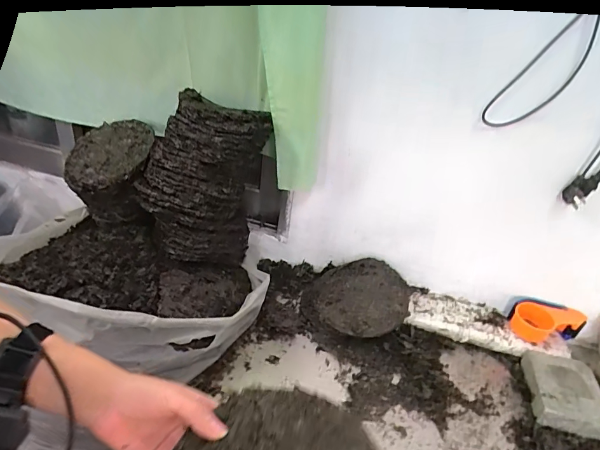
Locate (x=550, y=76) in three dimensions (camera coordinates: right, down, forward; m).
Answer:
(0.454, -0.270, 0.718)

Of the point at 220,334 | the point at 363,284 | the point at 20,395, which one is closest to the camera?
the point at 20,395

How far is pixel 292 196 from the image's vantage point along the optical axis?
88.8 cm

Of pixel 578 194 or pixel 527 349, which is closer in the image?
pixel 578 194

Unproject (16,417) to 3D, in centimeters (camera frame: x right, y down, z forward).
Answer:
(-23.9, 16.2, 33.2)

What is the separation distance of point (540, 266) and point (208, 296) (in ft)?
2.448

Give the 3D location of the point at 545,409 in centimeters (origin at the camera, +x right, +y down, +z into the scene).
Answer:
(44.7, 33.6, 72.1)

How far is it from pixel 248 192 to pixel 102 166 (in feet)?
1.116

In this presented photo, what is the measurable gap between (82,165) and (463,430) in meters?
0.916

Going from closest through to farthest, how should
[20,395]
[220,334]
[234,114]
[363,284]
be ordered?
[20,395], [220,334], [234,114], [363,284]

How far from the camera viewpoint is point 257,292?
80.8cm

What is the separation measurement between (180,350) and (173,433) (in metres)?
0.307

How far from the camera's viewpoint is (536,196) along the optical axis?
930 millimetres

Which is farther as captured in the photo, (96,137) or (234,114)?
(96,137)

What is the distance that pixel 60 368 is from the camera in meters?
0.350

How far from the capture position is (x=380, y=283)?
0.878 meters

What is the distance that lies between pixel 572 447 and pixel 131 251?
2.853 feet

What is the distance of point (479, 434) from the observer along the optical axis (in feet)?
2.283

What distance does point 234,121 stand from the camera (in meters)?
0.762

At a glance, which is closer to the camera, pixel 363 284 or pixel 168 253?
pixel 168 253

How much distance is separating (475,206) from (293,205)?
1.597ft

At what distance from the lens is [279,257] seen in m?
1.020

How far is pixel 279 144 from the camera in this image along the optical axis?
840mm
